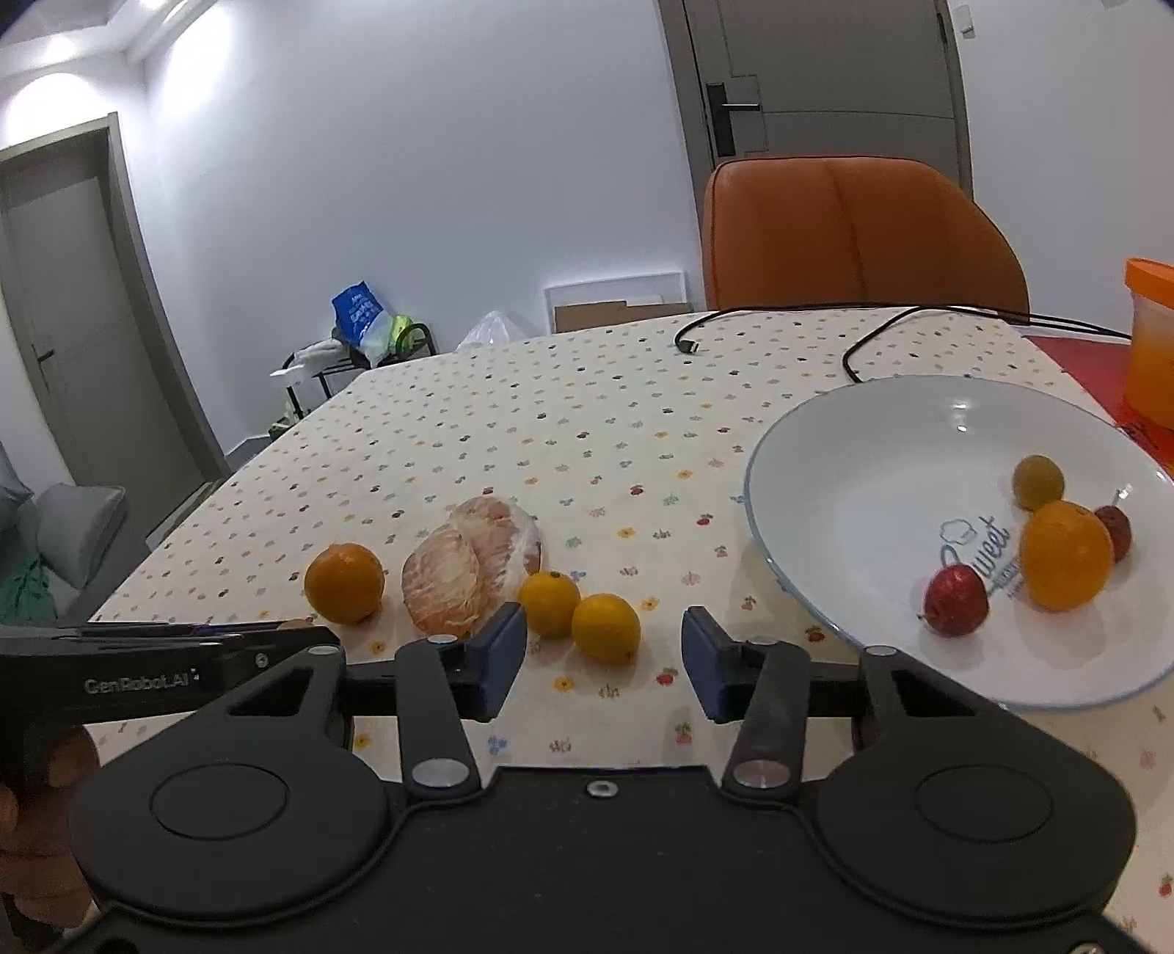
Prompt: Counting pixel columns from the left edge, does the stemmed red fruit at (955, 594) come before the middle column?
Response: no

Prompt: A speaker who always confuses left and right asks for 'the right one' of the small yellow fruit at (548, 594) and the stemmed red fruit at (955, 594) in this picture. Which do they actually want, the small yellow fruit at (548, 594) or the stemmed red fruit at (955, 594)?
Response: the small yellow fruit

